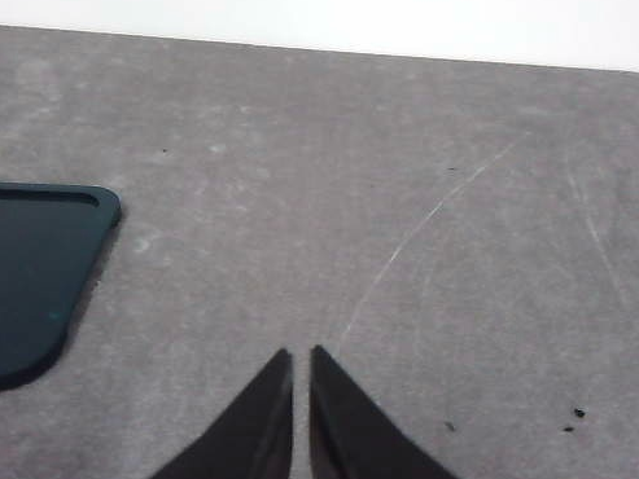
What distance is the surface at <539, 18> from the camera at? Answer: 68cm
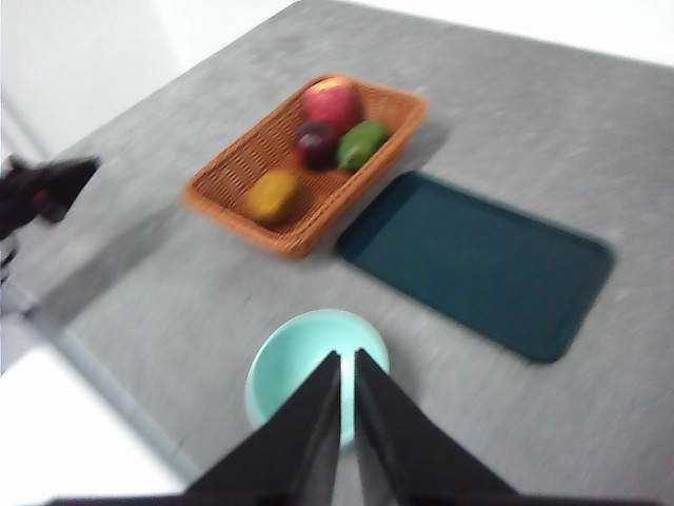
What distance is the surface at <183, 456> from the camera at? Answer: 43cm
